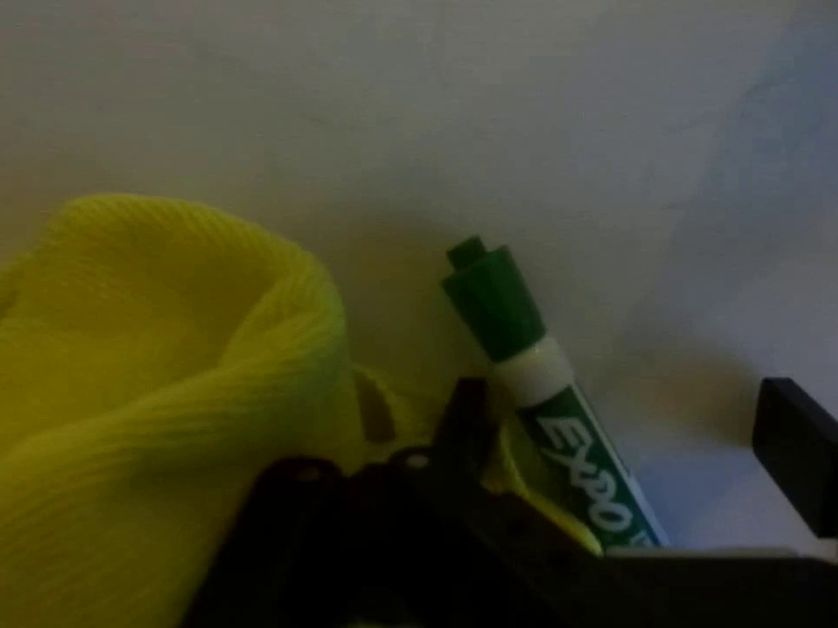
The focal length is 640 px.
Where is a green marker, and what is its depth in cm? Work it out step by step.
Position in the image: (584, 453)
Edge pixels: (519, 417), (577, 385)
Size in pixels = √((577 - 519)² + (417 - 385)²) = 66 px
Actual size ≈ 1.5 cm
Distance = focal length · actual size / size in pixels = 640 · 1.5 / 66 = 14.5 cm
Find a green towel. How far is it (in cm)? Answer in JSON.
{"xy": [144, 376], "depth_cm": 12.4}
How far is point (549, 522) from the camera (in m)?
0.094
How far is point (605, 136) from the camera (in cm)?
15.6
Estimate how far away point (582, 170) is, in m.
0.157
